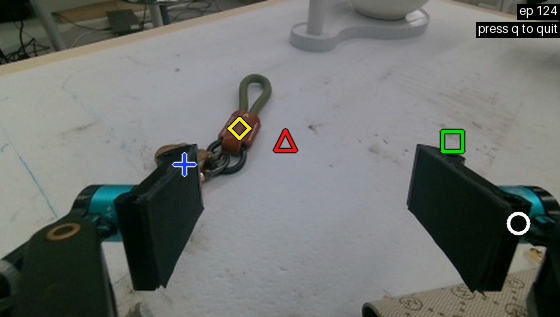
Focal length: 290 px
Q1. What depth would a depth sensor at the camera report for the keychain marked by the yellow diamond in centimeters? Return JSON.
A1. {"answer_cm": 20.5}

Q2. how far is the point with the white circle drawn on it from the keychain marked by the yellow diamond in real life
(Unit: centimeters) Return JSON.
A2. {"answer_cm": 16.7}

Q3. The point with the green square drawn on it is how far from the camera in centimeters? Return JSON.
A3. {"answer_cm": 22.8}

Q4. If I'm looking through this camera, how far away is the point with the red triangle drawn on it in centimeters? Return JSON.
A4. {"answer_cm": 21.8}

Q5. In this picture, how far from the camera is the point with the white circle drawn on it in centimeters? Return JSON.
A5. {"answer_cm": 6.6}

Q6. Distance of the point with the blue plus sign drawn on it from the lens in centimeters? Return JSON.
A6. {"answer_cm": 9.0}

